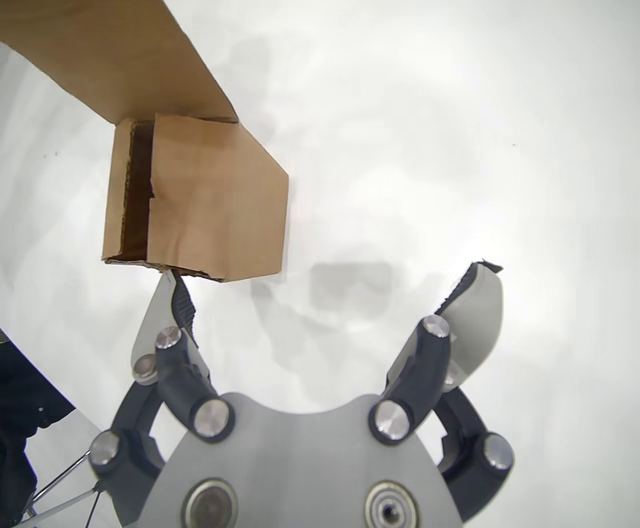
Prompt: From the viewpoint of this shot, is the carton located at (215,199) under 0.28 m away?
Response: yes

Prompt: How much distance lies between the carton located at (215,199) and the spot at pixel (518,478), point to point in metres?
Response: 0.284 m

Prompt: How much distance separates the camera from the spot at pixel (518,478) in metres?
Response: 0.158 m

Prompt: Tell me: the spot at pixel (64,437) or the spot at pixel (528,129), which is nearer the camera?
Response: the spot at pixel (528,129)

